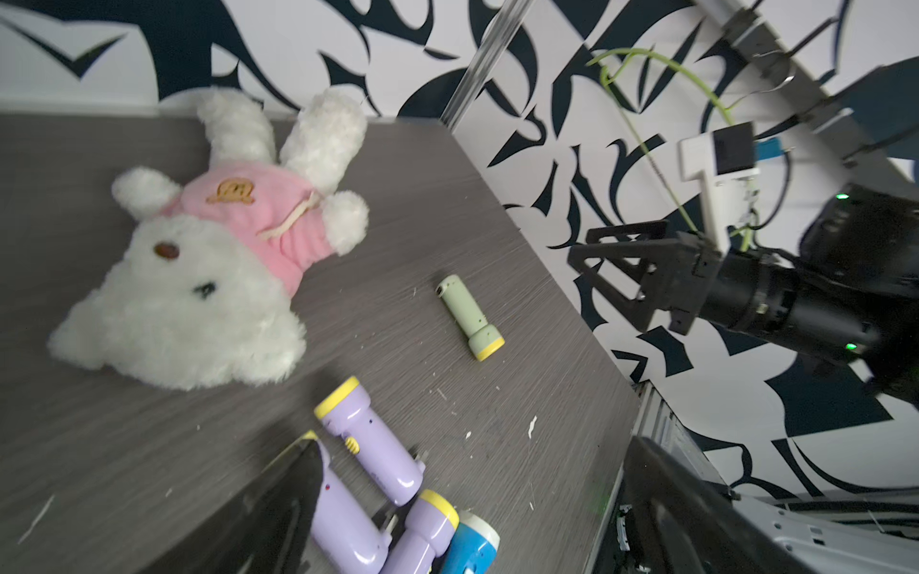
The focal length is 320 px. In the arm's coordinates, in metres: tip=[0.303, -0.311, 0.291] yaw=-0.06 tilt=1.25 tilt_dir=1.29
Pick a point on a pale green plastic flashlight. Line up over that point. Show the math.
Pale green plastic flashlight: at (486, 339)
Where the gripper would land: (292, 533)
Offset right in the image ~ 0.177 m
Offset up in the image ~ 0.207 m
Image right, in the arm's axes = (cos(yaw), sin(yaw)) = (cos(-0.06), sin(-0.06)) = (0.998, -0.060)
Image up, in the arm's axes = (-sin(yaw), cos(yaw)) = (0.060, 0.998)
Move = offset right * image right + offset up * image up = 0.177 * (0.998, -0.060) + 0.207 * (0.060, 0.998) = (0.189, 0.196) m
New position = tip + move = (0.303, -0.311) + (0.189, 0.196) = (0.492, -0.115) m
Distance to move = sqrt(0.189**2 + 0.196**2) = 0.272 m
Lined up before the move (within 0.02 m)? 0.272 >= 0.02, so no
